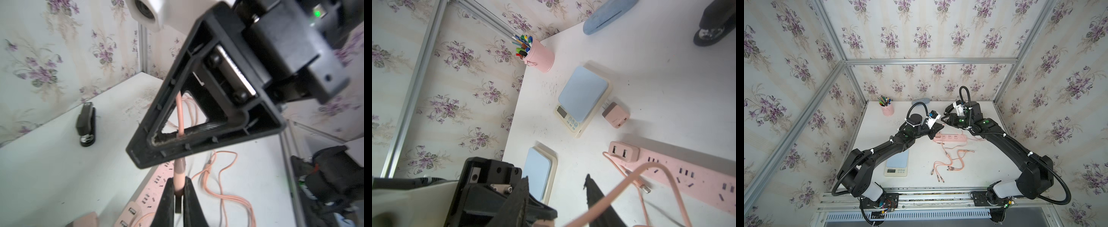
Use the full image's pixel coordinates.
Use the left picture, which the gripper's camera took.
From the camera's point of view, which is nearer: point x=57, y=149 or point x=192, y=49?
point x=192, y=49
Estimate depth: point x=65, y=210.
9.8in
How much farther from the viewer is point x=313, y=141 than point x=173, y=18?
15.8in
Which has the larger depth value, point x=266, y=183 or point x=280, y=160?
point x=280, y=160
